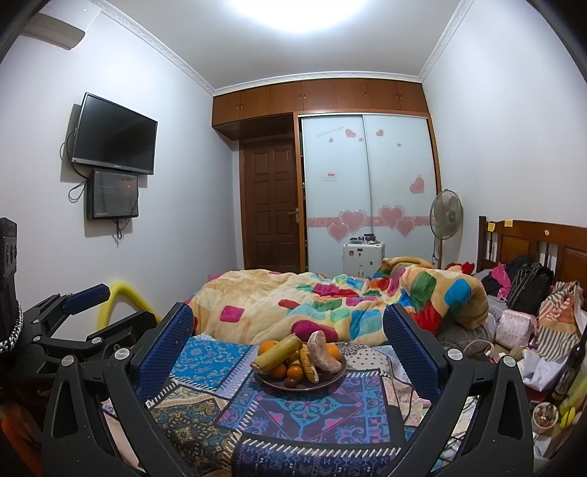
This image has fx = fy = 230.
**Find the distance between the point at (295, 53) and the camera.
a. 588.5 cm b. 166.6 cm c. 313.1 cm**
b.

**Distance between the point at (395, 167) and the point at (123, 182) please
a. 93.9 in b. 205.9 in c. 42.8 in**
a.

